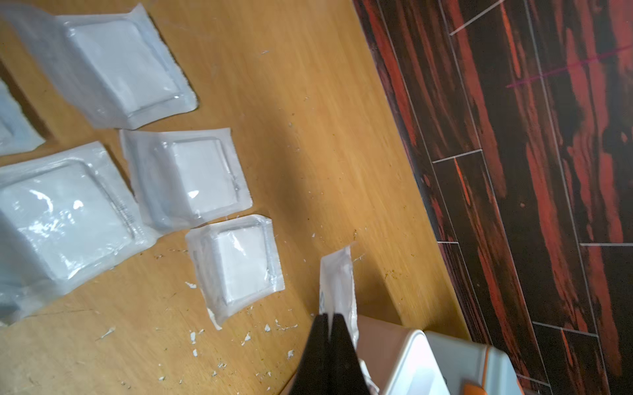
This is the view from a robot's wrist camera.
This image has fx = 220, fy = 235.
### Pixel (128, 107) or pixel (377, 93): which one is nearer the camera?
Pixel (128, 107).

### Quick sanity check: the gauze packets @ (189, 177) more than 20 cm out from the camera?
Yes.

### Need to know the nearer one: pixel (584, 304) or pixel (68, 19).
The nearer one is pixel (68, 19).

